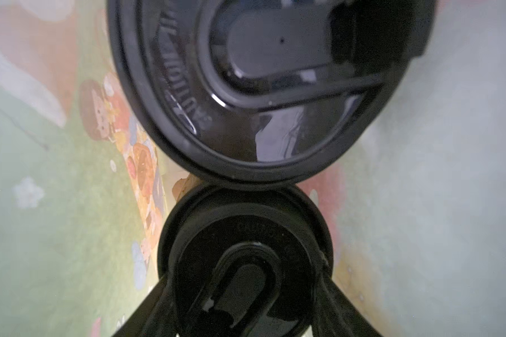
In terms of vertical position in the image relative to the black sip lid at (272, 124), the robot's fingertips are further down.
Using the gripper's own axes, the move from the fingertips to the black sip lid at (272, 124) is 1 cm to the right, 7 cm up and 1 cm forward.
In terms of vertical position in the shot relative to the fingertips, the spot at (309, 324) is further down.
